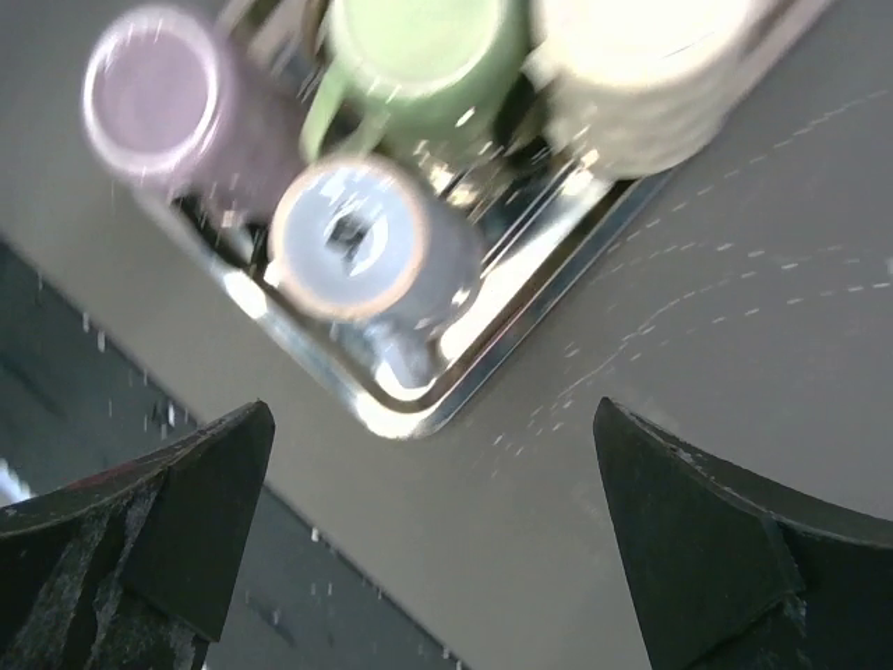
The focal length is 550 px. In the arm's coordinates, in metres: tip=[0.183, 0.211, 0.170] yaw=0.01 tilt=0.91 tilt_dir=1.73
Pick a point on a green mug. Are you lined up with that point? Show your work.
Green mug: at (426, 69)
Going straight down, the gripper lands at: (485, 382)
Error right in the image ≈ -0.017 m
Error up in the image ≈ 0.130 m
Image right, in the arm's axes = (cos(yaw), sin(yaw)) = (cos(0.01), sin(0.01)) = (1.000, 0.010)
Image up, in the arm's axes = (-sin(yaw), cos(yaw)) = (-0.010, 1.000)
Move = error right × image right + error up × image up = -0.017 × (1.000, 0.010) + 0.130 × (-0.010, 1.000) = (-0.018, 0.130) m
Goal = tip + move = (0.183, 0.211) + (-0.018, 0.130) = (0.165, 0.341) m
Distance to move = √((-0.018)² + 0.130²) = 0.131 m
Lined up (within 0.02 m)? 0.131 ≥ 0.02, so no
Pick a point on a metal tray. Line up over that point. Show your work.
Metal tray: at (547, 226)
Going straight down, the gripper lands at: (485, 382)
Error right in the image ≈ 0.033 m
Error up in the image ≈ 0.086 m
Image right, in the arm's axes = (cos(yaw), sin(yaw)) = (cos(0.01), sin(0.01)) = (1.000, 0.010)
Image up, in the arm's axes = (-sin(yaw), cos(yaw)) = (-0.010, 1.000)
Move = error right × image right + error up × image up = 0.033 × (1.000, 0.010) + 0.086 × (-0.010, 1.000) = (0.032, 0.086) m
Goal = tip + move = (0.183, 0.211) + (0.032, 0.086) = (0.215, 0.297) m
Distance to move = √(0.032² + 0.086²) = 0.092 m
Lined up before moving (within 0.02 m)? 0.092 ≥ 0.02, so no
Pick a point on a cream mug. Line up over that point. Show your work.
Cream mug: at (636, 76)
Going straight down, the gripper lands at: (485, 382)
Error right in the image ≈ 0.064 m
Error up in the image ≈ 0.120 m
Image right, in the arm's axes = (cos(yaw), sin(yaw)) = (cos(0.01), sin(0.01)) = (1.000, 0.010)
Image up, in the arm's axes = (-sin(yaw), cos(yaw)) = (-0.010, 1.000)
Move = error right × image right + error up × image up = 0.064 × (1.000, 0.010) + 0.120 × (-0.010, 1.000) = (0.063, 0.121) m
Goal = tip + move = (0.183, 0.211) + (0.063, 0.121) = (0.246, 0.332) m
Distance to move = √(0.063² + 0.121²) = 0.136 m
Lined up before moving (within 0.02 m)? 0.136 ≥ 0.02, so no
